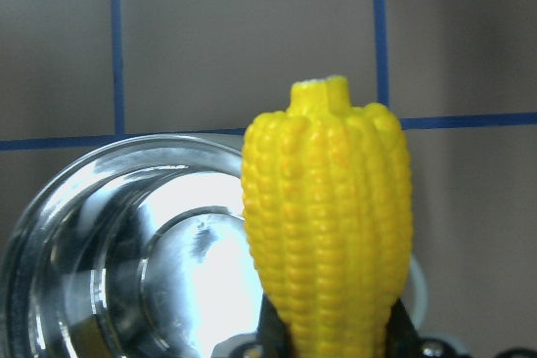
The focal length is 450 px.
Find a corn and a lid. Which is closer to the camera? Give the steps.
Corn: pixel (327, 174), depth ≈ 11.1 cm
Lid: pixel (127, 272), depth ≈ 36.0 cm
Compare the depths: 11.1 < 36.0
Closer: corn
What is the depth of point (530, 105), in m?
0.370
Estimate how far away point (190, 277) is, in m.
0.366
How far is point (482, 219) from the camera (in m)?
0.375
